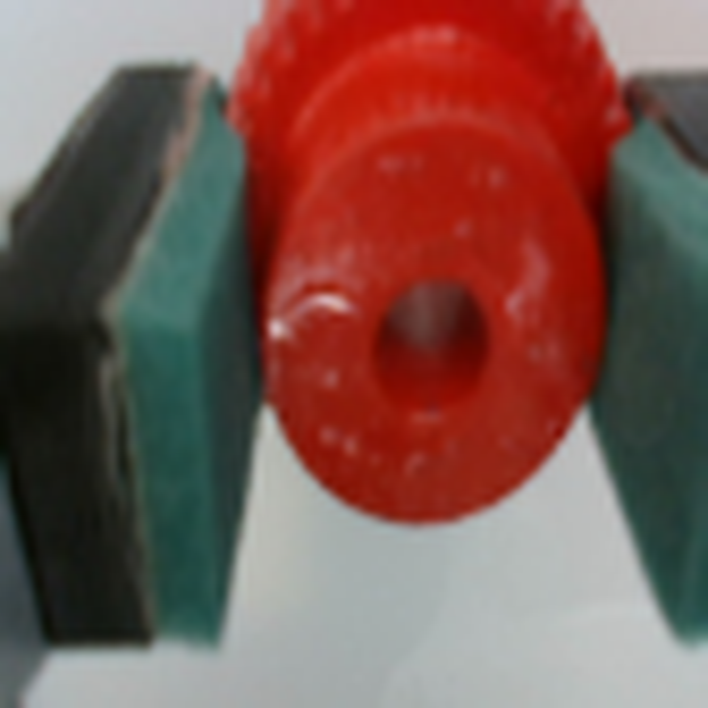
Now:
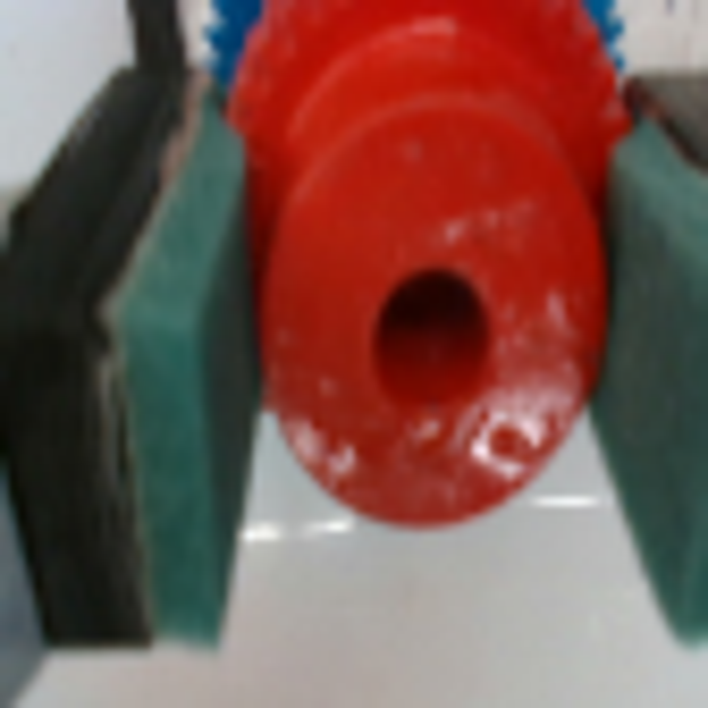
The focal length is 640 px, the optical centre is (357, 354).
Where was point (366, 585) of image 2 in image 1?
out of view
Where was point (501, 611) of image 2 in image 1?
out of view
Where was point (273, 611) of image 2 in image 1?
out of view
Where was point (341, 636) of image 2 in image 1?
out of view
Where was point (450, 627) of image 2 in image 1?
out of view
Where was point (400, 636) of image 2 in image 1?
out of view
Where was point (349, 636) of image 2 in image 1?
out of view
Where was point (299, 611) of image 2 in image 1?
out of view
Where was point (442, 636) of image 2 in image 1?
out of view
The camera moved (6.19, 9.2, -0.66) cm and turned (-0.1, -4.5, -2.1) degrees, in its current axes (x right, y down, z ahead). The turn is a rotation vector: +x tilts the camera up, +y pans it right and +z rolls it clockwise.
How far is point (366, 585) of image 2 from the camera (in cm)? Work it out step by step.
In image 1: out of view, so can't triangulate
Depth by eye ≈ 39.0 cm
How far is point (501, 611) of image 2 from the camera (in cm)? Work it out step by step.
In image 1: out of view, so can't triangulate
Depth by eye ≈ 39.9 cm
